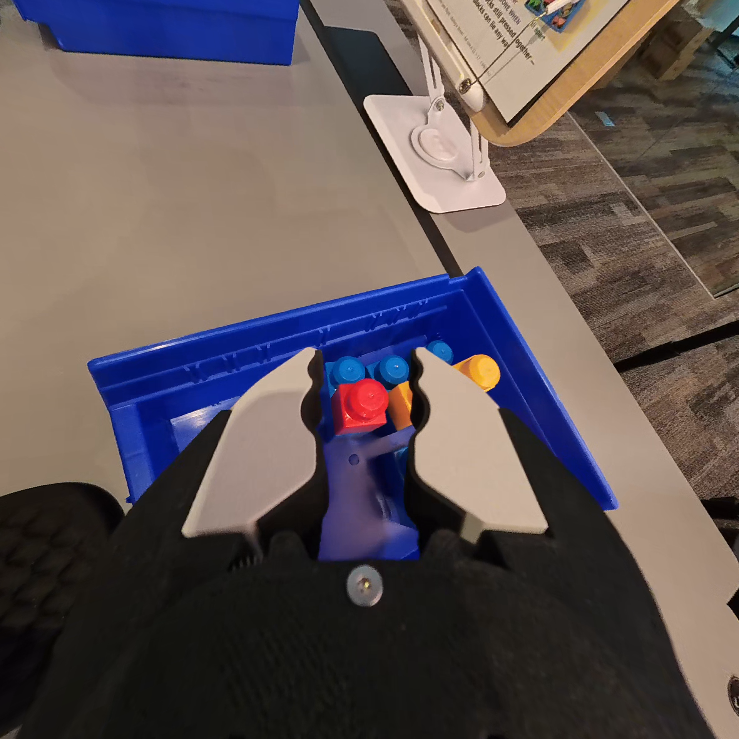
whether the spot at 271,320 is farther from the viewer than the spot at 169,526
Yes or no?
Yes.
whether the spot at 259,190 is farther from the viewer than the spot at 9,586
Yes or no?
Yes.
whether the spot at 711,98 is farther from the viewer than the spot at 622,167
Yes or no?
Yes.
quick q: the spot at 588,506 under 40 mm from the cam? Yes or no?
No.
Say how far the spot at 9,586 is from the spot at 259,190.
Estimated: 388 mm.
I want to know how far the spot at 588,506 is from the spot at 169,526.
Roughly 88 mm in a straight line.
